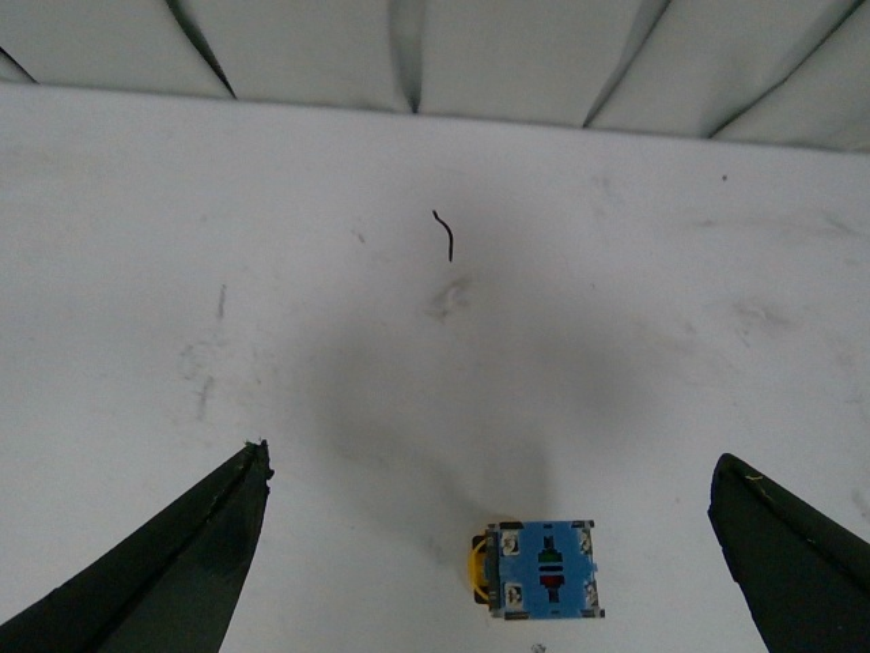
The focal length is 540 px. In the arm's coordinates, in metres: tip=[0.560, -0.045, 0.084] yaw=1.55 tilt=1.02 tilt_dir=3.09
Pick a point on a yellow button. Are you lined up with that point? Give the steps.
Yellow button: pixel (544, 570)
Where the gripper would land, going straight down: (428, 550)
Offset right in the picture: about 0.032 m
Offset up in the picture: about -0.014 m
Picture right, in the arm's axes = (cos(yaw), sin(yaw)) = (cos(1.55), sin(1.55)) = (0.021, 1.000)
Picture up, in the arm's axes = (-sin(yaw), cos(yaw)) = (-1.000, 0.021)
Move = offset right * picture right + offset up * picture up = 0.032 * (0.021, 1.000) + (-0.014) * (-1.000, 0.021) = (0.015, 0.032) m
Goal = tip + move = (0.560, -0.045) + (0.015, 0.032) = (0.575, -0.013) m
Length of the move = sqrt(0.015^2 + 0.032^2) = 0.035 m
Lined up (within 0.02 m)? 0.035 >= 0.02, so no
